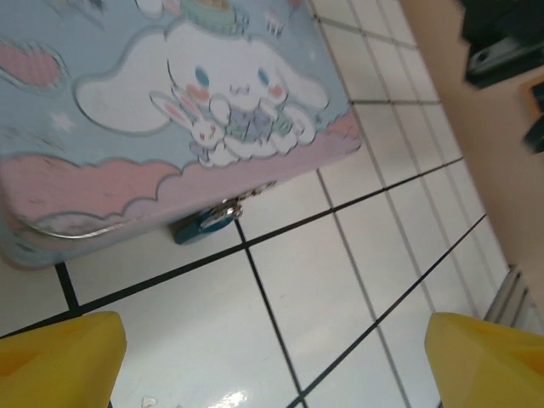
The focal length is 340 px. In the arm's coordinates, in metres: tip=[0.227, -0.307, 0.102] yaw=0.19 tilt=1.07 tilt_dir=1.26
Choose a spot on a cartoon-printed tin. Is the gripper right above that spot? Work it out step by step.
Cartoon-printed tin: pixel (150, 110)
Spot straight below the gripper: (144, 338)
Gap right in the picture ≈ -0.039 m
Gap up in the picture ≈ 0.067 m
Picture right, in the arm's axes = (cos(yaw), sin(yaw)) = (cos(0.19), sin(0.19)) = (0.982, 0.189)
Picture up, in the arm's axes = (-sin(yaw), cos(yaw)) = (-0.189, 0.982)
Move = gap right · picture right + gap up · picture up = -0.039 · (0.982, 0.189) + 0.067 · (-0.189, 0.982) = (-0.051, 0.058) m
Target = tip + move = (0.227, -0.307) + (-0.051, 0.058) = (0.176, -0.249) m
Length of the move = √((-0.051)² + 0.058²) = 0.077 m
Lined up (within 0.02 m)? 0.077 ≥ 0.02, so no
